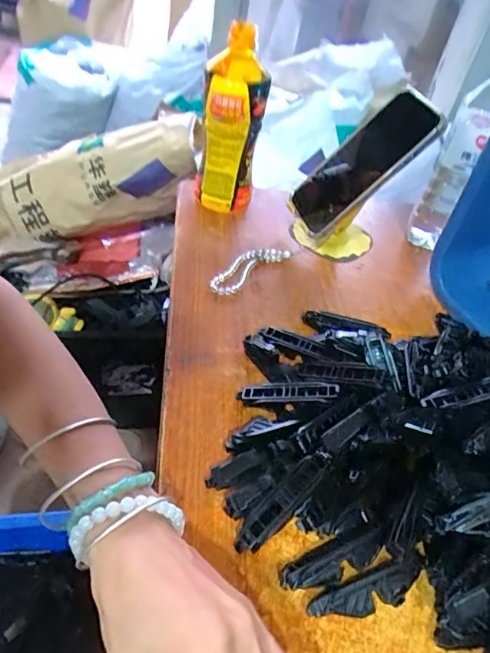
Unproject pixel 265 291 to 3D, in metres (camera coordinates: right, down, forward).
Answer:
(0.021, -0.036, 0.480)

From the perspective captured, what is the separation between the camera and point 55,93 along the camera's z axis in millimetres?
1203

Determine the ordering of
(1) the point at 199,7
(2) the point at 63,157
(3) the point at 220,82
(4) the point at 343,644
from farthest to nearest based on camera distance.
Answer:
1. (1) the point at 199,7
2. (2) the point at 63,157
3. (3) the point at 220,82
4. (4) the point at 343,644

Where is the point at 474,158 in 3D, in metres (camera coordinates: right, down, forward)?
(0.242, -0.177, 0.495)

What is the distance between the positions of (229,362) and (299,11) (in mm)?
2228

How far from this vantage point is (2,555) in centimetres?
57.9

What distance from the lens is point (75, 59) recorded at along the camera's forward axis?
127.6 centimetres

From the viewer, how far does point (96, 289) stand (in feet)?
2.721

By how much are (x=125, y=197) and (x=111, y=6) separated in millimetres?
917

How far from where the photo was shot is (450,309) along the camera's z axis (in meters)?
0.493

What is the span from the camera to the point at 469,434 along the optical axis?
1.017 feet

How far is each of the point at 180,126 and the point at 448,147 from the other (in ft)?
1.415

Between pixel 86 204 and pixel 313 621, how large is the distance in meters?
0.732

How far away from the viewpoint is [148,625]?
0.209m

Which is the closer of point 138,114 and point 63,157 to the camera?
point 63,157

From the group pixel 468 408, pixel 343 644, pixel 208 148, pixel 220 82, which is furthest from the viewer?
pixel 208 148

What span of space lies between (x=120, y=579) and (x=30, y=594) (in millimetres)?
443

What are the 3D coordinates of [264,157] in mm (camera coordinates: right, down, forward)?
(41, -356, 989)

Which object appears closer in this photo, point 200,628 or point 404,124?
point 200,628

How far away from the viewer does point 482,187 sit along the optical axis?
0.464 m

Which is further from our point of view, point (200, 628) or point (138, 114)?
point (138, 114)

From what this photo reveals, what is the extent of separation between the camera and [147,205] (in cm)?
84.3

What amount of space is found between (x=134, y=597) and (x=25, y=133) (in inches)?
54.21
